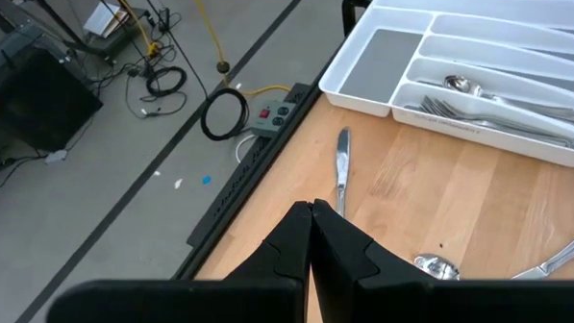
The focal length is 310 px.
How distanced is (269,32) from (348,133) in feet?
6.147

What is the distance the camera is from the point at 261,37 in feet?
7.102

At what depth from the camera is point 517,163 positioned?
42.3cm

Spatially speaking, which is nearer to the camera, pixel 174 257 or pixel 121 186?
pixel 174 257

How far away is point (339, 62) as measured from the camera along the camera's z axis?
565 millimetres

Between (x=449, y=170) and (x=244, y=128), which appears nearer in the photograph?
(x=449, y=170)

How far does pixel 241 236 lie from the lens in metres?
0.465

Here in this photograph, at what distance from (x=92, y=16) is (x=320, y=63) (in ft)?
6.760

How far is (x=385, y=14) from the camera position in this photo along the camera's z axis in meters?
0.613

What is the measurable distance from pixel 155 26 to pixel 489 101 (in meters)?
2.802

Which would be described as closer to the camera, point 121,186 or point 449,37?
point 449,37

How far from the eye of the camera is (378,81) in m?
0.559

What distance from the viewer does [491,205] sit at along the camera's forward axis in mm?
404

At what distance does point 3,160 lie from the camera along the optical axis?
86.29 inches

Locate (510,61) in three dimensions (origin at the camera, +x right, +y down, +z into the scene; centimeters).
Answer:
(35.6, -16.0, 49.7)

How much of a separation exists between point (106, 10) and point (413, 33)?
281.4 cm

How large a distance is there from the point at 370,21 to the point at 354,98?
21.8cm

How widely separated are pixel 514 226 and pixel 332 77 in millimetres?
348

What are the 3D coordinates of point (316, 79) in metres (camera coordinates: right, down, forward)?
(0.054, -0.150, 0.571)

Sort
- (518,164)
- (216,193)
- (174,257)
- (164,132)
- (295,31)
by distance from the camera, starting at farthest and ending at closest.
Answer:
1. (295,31)
2. (164,132)
3. (216,193)
4. (174,257)
5. (518,164)

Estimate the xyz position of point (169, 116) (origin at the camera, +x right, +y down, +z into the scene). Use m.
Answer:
(-0.752, -0.286, 1.982)

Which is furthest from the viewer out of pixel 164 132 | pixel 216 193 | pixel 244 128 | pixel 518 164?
pixel 164 132

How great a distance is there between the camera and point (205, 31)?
94.19 inches
